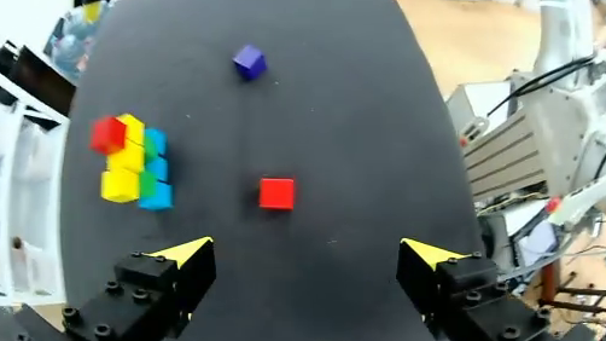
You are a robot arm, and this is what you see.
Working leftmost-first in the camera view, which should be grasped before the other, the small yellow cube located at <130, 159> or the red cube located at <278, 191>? the small yellow cube
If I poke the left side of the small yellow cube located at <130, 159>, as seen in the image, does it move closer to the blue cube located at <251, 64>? yes
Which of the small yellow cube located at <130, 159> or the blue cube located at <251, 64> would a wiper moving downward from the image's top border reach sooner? the blue cube
